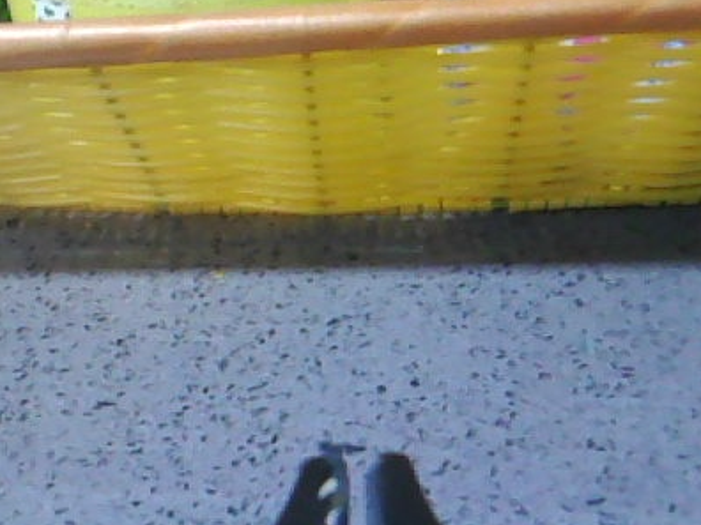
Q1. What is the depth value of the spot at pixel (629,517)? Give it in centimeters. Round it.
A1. 16 cm

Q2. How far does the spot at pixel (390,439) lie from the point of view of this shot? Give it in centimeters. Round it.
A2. 18 cm

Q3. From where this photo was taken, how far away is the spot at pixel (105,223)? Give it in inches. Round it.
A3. 10 in

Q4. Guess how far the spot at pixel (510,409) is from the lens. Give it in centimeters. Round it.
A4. 18 cm

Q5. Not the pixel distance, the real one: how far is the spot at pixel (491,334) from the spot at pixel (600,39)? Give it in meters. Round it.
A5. 0.07 m

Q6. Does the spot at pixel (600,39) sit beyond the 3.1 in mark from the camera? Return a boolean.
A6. true

